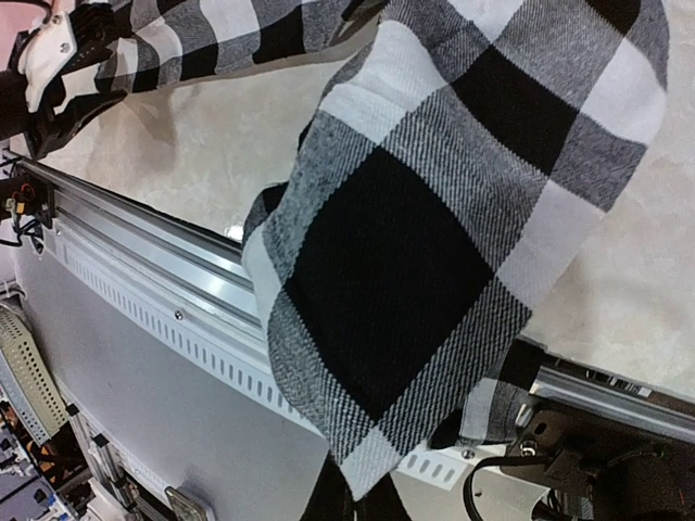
Operator: The slotted metal rail at (x=164, y=250) is how far from the camera?
1: 31 centimeters
2: 17 centimeters
Robot: 1
Operator: Of the two, the surface at (x=193, y=80) and the surface at (x=75, y=271), which one is farther back?
1: the surface at (x=193, y=80)
2: the surface at (x=75, y=271)
Robot: 2
Operator: Work out how far the surface at (x=280, y=21) is from the camera's viewpoint.
1: 41 centimeters
2: 4 centimeters
3: 19 centimeters
4: 9 centimeters
Robot: 3
Operator: Compute the depth difference, the surface at (x=235, y=442) minus the surface at (x=458, y=487).
1: 5 centimeters
2: 7 centimeters
3: 10 centimeters
4: 14 centimeters
Robot: 3
Operator: Which of the surface at (x=629, y=365) and the surface at (x=29, y=203) is the camera farther from?
1: the surface at (x=629, y=365)
2: the surface at (x=29, y=203)
Robot: 2
